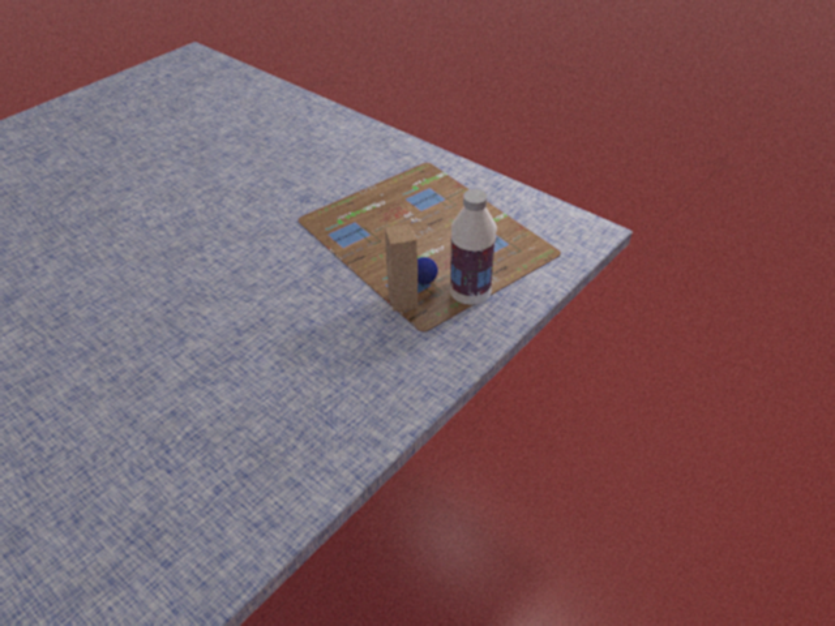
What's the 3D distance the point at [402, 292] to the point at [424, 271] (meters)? 0.053 metres
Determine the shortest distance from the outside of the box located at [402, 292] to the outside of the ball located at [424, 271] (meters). 0.007 metres
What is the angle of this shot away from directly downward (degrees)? 46°
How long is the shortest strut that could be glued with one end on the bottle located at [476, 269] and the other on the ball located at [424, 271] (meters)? 0.019 metres
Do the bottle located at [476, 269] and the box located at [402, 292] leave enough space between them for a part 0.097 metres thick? no
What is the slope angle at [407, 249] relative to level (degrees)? 90°
